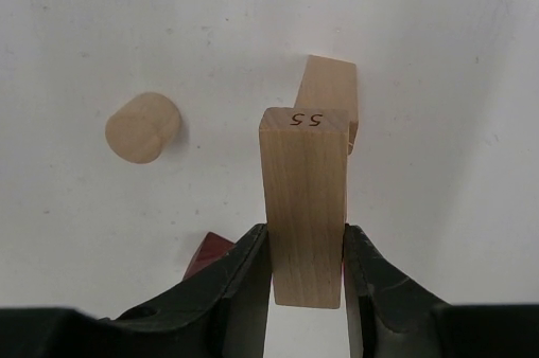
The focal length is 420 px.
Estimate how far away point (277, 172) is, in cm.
12.0
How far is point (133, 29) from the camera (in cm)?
20.8
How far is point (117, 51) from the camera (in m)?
0.215
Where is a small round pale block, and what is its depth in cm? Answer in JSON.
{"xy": [145, 124], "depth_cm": 20.5}
